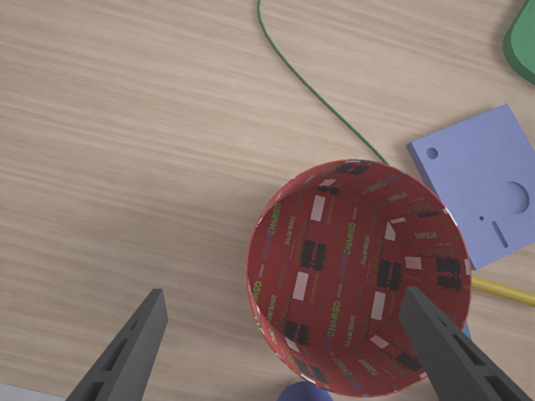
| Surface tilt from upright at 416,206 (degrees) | 0 |
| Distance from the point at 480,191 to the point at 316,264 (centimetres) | 17.8 |
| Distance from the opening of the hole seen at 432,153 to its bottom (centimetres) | 0.4 |
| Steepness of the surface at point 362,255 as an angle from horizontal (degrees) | 0 |
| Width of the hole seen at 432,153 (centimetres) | 1.2 |
